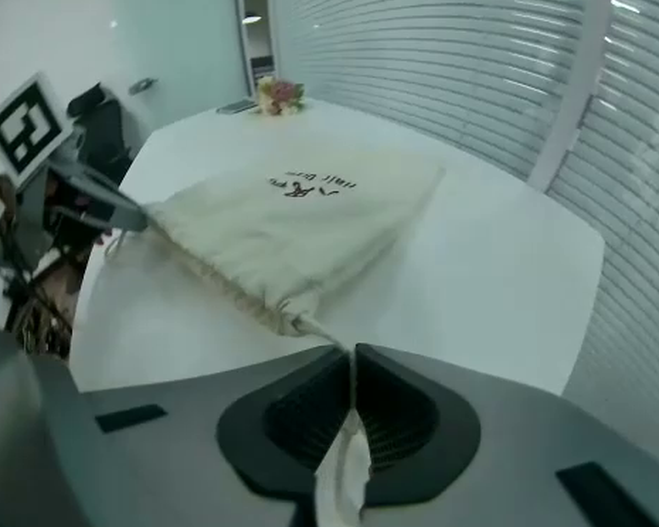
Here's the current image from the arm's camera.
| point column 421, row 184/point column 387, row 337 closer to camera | point column 387, row 337 |
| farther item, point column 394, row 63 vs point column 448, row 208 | point column 394, row 63 |
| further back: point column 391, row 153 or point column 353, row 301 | point column 391, row 153 |
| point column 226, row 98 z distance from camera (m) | 1.46 |
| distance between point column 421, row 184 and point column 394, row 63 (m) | 0.36 |
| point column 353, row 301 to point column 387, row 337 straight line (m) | 0.04 |
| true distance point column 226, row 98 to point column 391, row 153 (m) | 1.98 |
